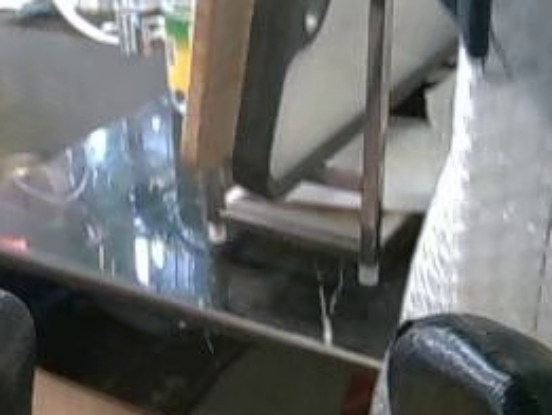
As the crow flies, the surface at [307, 312] to the surface at [521, 248] is twenty-five centimetres.
From the viewpoint of this photo, the surface at [15, 22] is one hundred thirteen centimetres away.
Seen from the camera, the surface at [307, 312] lies at a depth of forty-eight centimetres.
In camera coordinates, the surface at [548, 255] has a depth of twenty-four centimetres.
The distance between the lens and the surface at [208, 369] is forty-nine centimetres.
Looking at the surface at [521, 248] and the surface at [426, 344], what sits nearer the lens is the surface at [426, 344].
Measured point to point, the surface at [15, 22] and the surface at [548, 255] are one hundred two centimetres apart.
